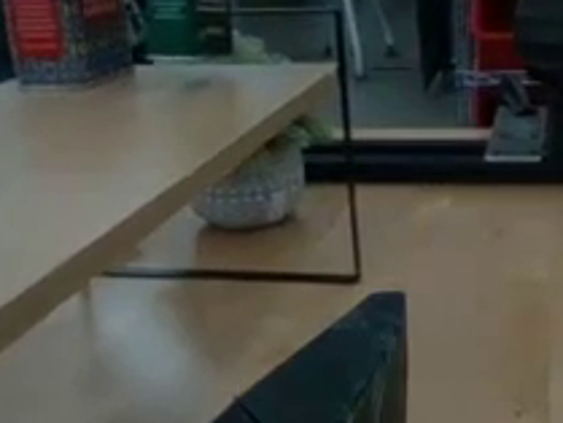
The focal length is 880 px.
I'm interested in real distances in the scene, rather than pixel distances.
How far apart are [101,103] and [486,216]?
33.6cm

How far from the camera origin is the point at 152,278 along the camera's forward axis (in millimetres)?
656

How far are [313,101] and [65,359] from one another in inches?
8.36

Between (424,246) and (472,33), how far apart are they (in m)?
1.57

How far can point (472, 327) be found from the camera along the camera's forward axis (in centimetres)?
52.6

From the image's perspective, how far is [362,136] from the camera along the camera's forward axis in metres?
0.90

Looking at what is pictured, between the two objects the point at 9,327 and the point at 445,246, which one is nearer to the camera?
the point at 9,327

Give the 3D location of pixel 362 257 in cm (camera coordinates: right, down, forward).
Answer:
(6.1, 3.4, 64.7)

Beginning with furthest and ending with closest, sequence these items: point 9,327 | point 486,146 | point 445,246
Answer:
point 486,146, point 445,246, point 9,327

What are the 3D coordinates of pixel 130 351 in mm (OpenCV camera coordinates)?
(-87, 84, 555)

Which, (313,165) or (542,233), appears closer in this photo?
(542,233)

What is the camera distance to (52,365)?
55.0cm

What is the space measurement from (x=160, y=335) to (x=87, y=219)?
260 millimetres

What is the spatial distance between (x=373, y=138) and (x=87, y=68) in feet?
1.32

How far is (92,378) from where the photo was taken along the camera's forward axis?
529mm

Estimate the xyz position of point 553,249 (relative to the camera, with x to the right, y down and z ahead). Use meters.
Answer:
(0.200, 0.028, 0.622)

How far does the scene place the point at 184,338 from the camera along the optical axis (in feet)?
1.84

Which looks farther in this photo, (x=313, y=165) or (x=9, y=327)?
(x=313, y=165)

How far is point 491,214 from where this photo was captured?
2.306 feet

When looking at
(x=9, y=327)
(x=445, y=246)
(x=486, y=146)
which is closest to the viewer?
(x=9, y=327)

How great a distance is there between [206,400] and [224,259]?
19.3cm

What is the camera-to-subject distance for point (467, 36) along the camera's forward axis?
212.9 centimetres

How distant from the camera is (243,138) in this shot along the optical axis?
0.42m
